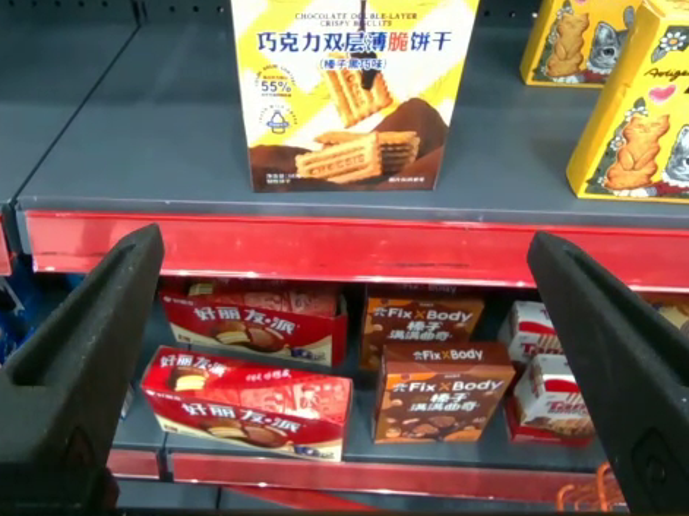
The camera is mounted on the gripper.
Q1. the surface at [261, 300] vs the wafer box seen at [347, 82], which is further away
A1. The surface at [261, 300].

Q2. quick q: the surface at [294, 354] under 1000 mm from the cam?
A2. Yes.

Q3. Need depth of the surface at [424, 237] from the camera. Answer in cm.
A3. 30.2 cm.

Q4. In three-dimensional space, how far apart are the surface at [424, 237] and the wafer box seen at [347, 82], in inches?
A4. 4.1 in.

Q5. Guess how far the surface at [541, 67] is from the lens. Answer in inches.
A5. 16.0 in.

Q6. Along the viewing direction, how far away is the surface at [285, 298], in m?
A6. 0.607 m.

